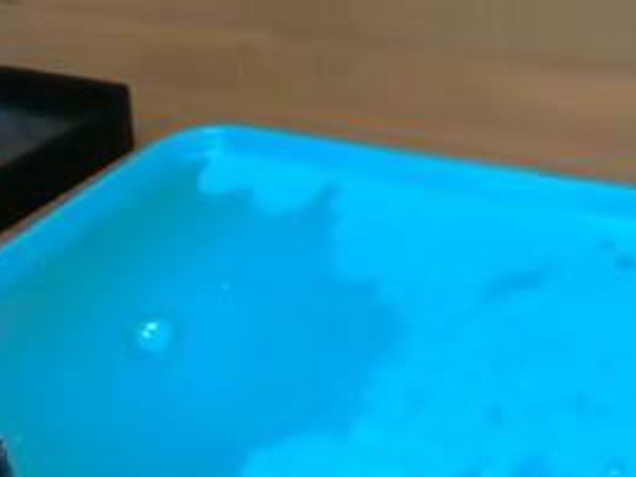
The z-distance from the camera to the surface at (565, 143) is 0.515 m.
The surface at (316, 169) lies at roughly 0.522 m from the camera.
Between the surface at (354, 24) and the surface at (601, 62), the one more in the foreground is the surface at (601, 62).
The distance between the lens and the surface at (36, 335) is 0.414 m.
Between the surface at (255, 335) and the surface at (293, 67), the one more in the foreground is the surface at (255, 335).
